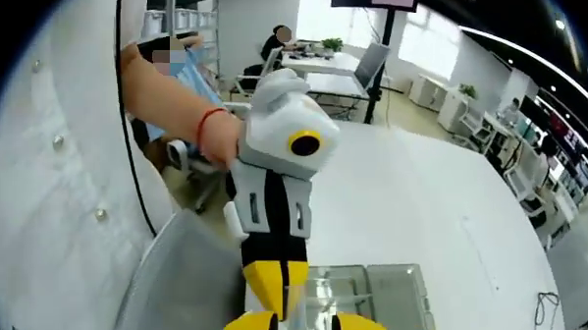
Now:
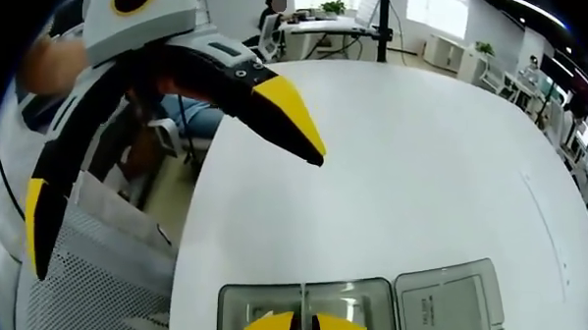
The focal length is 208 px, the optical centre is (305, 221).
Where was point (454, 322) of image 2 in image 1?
[398, 291]
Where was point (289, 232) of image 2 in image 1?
[316, 246]
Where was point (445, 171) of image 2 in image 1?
[401, 217]
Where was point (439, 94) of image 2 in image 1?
[411, 156]
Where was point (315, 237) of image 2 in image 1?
[329, 249]
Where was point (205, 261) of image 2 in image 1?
hidden
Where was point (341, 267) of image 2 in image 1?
[342, 264]
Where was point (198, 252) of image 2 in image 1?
hidden
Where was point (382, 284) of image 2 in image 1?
[363, 268]
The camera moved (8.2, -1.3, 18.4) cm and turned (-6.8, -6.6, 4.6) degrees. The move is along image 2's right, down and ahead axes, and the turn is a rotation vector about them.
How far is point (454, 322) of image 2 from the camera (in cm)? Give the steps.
In image 1: (398, 291)
Lens distortion: too large to triangulate
Estimated depth ≈ 12.0 cm
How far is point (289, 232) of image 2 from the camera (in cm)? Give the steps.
In image 1: (316, 246)
Lens distortion: small
Without the rotation = (316, 246) rotated by (6.8, 6.6, -4.6) degrees = (341, 219)
Parallax in x = 341 - 289 = 52 px
Pixels from centre = 341 - 305 = 36 px
Depth = (focal length · move right - pixels from centre · move ahead) / parallax = (208 · 8.2 - 36 · 18.4) / 52 = (1705.6 - 662.4) / 52 = 1043.2 / 52 = 20.1 cm
